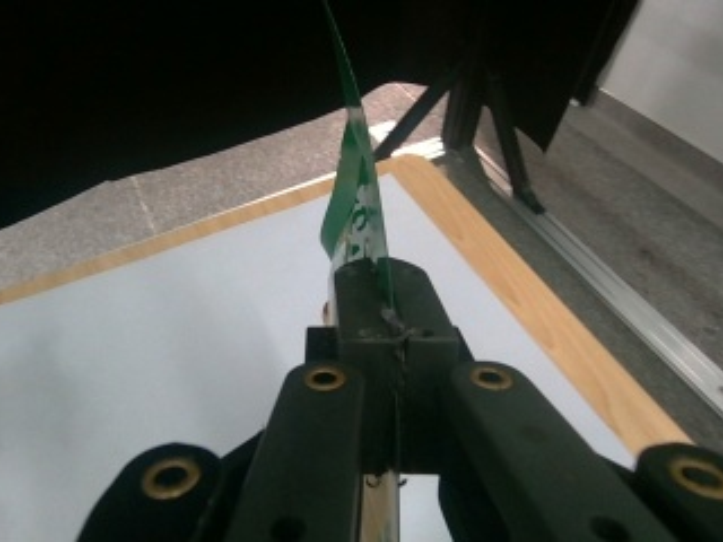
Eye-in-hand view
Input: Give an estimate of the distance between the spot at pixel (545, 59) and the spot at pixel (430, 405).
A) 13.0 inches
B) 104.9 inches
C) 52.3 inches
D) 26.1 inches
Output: C)
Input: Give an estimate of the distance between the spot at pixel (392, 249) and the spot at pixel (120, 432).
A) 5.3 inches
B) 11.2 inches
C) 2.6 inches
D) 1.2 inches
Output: B)
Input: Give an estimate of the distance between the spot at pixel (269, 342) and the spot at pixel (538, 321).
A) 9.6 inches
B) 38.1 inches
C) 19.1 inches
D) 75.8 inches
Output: A)
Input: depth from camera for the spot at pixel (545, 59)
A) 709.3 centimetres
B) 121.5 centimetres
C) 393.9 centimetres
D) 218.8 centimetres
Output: B)
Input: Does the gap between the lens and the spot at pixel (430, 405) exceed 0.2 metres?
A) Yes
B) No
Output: B)
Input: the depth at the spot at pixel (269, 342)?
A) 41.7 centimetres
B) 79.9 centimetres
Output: A)
